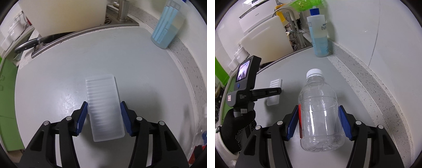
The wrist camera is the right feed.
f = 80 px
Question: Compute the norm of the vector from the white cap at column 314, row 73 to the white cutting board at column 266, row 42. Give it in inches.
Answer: 15.0 inches

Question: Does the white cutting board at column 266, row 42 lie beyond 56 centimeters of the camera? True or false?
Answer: false

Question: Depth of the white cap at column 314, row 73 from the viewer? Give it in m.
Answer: 0.129 meters

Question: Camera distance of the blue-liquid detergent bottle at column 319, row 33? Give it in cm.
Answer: 23.6 centimeters

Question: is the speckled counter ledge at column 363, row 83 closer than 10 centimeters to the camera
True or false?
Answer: false

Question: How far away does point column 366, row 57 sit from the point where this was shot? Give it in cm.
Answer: 16.8 centimeters

